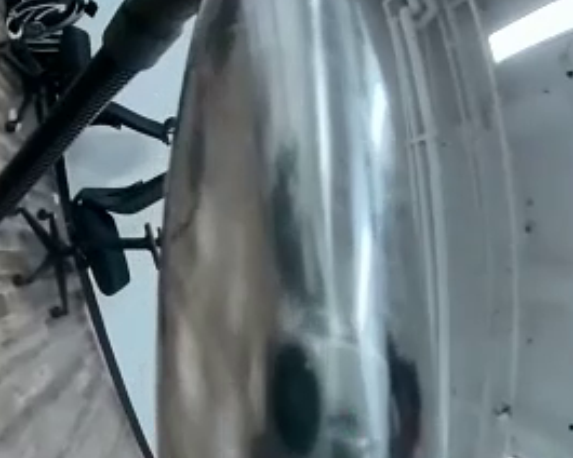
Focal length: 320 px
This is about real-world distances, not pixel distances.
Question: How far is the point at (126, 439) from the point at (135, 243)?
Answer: Close to 1.25 m.

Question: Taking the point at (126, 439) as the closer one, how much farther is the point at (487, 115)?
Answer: Roughly 1.02 m farther from the camera.

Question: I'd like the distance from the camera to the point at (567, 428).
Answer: Around 1.96 m.

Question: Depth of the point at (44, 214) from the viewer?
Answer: The camera is 1.40 m from the point at (44, 214).

